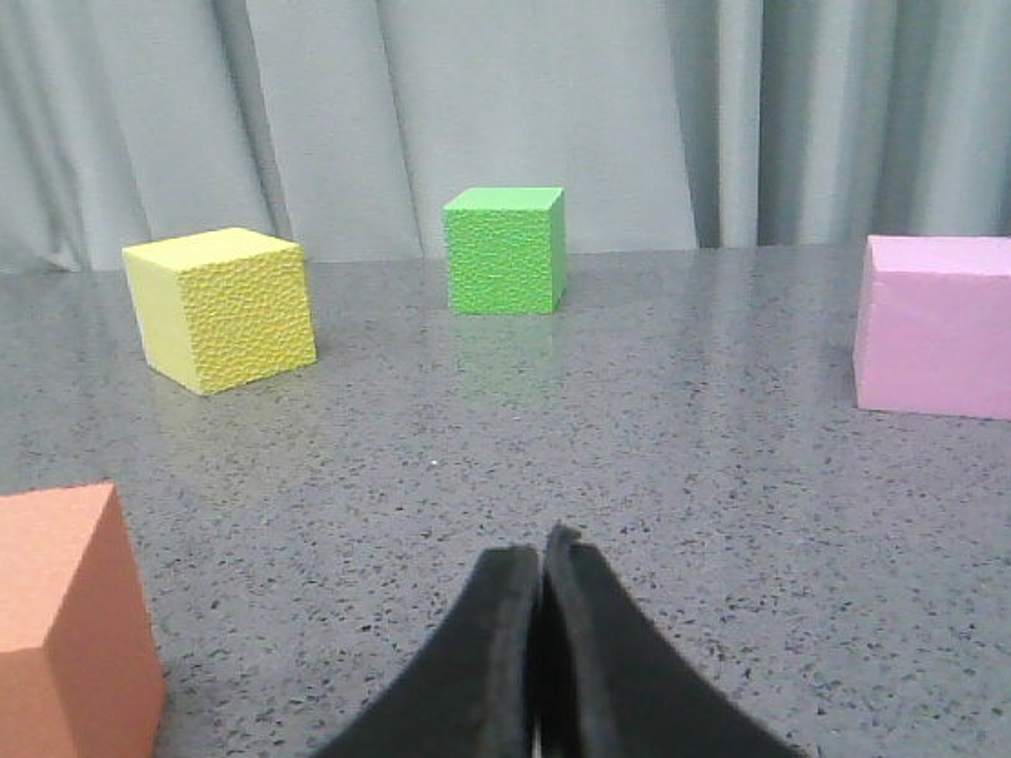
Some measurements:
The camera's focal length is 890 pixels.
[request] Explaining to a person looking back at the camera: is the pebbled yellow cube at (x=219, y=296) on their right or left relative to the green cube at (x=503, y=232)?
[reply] right
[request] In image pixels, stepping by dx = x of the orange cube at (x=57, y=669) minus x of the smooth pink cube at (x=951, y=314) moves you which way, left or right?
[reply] left
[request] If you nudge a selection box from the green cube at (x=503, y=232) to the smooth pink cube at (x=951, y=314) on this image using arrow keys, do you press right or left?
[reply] right
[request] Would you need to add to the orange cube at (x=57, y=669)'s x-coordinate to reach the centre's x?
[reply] yes
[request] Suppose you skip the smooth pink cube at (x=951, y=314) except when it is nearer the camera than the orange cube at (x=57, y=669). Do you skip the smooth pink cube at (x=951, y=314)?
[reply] yes
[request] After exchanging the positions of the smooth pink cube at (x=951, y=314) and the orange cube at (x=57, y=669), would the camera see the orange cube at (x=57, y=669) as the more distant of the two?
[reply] yes
